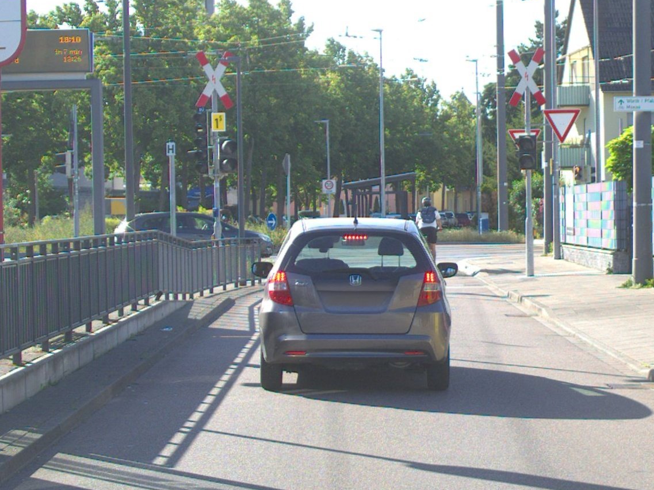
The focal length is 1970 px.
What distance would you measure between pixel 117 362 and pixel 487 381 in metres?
3.50

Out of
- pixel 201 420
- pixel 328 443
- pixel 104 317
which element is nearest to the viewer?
pixel 328 443

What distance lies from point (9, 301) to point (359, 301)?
3.08 metres

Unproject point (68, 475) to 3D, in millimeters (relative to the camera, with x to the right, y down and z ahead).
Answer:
(-1543, 1367, 11789)

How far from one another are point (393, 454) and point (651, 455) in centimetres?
168

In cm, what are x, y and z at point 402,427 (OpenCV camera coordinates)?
(55, 133, 1441)

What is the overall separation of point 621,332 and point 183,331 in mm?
5557

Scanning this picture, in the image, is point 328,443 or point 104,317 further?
point 104,317

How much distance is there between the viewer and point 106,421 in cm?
1457

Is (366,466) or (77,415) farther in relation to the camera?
(77,415)

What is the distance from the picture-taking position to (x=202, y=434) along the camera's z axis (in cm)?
1389

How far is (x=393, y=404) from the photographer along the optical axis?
16.1 meters

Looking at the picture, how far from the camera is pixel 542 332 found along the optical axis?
83.5 feet

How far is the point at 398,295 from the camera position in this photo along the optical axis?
16.4 metres

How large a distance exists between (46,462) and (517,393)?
5.94 m

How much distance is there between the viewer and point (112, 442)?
13.4 m

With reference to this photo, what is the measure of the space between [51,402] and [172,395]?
6.20ft

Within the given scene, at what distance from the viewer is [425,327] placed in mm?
16344

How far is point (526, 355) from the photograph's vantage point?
21.5 metres

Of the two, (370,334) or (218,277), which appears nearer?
(370,334)

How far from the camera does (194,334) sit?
23340 mm

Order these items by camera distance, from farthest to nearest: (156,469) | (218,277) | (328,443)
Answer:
(218,277) → (328,443) → (156,469)

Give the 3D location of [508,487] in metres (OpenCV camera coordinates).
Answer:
(1.04, 1.38, 11.24)
